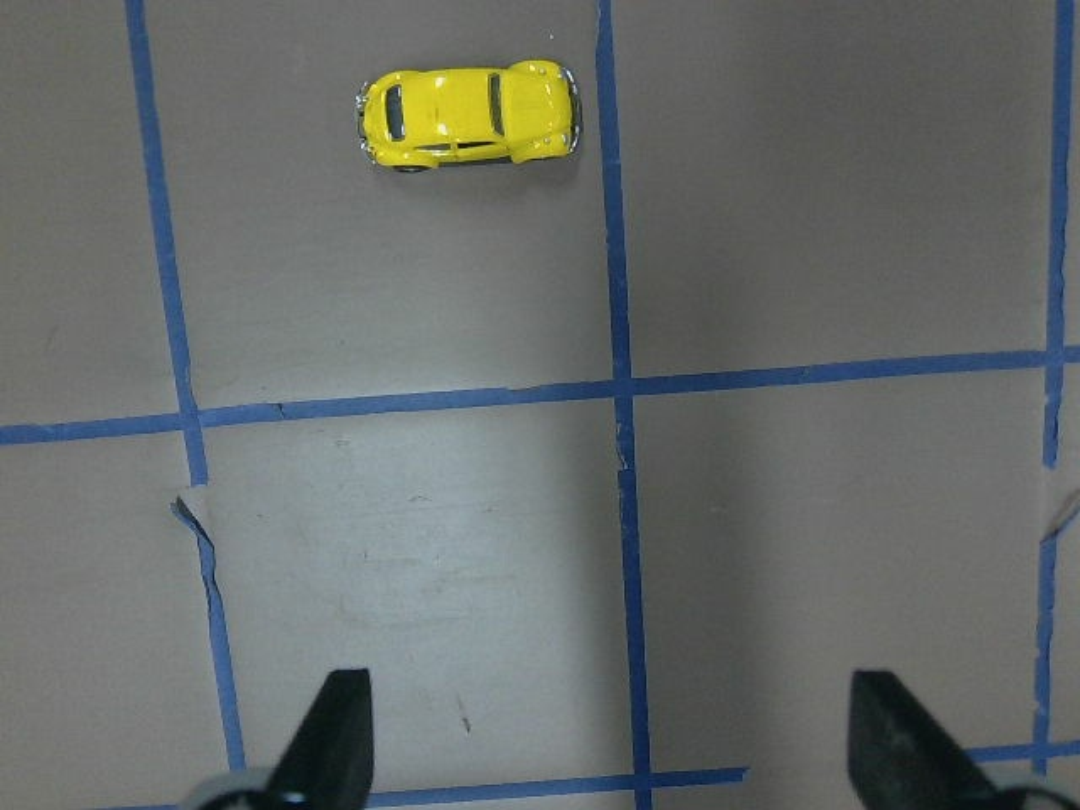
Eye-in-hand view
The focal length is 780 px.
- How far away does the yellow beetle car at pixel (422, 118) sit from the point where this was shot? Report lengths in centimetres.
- about 39.1 cm
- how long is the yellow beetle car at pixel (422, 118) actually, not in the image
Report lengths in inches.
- about 4.5 in
